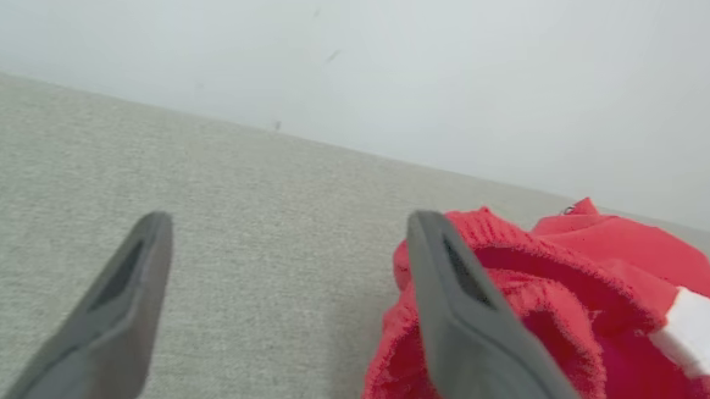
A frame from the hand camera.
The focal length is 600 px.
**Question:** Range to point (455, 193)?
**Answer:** Approximately 43.0 centimeters.

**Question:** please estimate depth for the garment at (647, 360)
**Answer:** About 19.7 centimeters from the camera.

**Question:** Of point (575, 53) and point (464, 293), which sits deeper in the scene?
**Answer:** I think point (575, 53).

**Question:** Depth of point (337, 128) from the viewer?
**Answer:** The depth is 63.8 centimeters.

